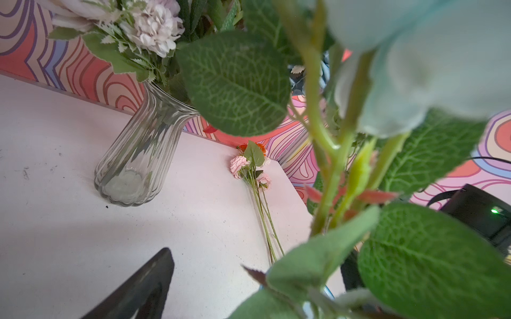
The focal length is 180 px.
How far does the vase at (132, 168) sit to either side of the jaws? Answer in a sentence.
Measured sideways from the fingers, the position of the vase at (132, 168) is 19.2 cm left.
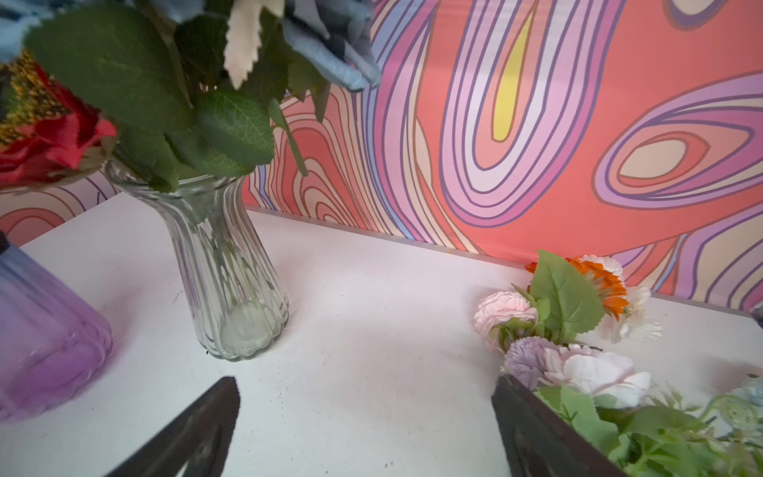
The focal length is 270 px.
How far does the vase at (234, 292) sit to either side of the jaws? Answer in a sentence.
Measured sideways from the fingers, the position of the vase at (234, 292) is 13.3 cm left.
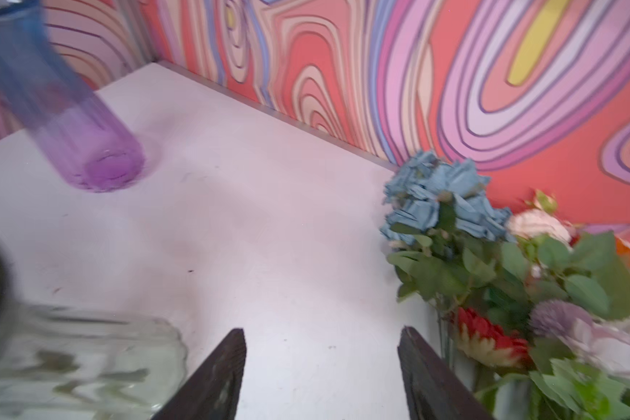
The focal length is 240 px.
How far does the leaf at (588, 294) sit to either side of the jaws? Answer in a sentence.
Measured sideways from the fingers, the position of the leaf at (588, 294) is 29.1 cm right.
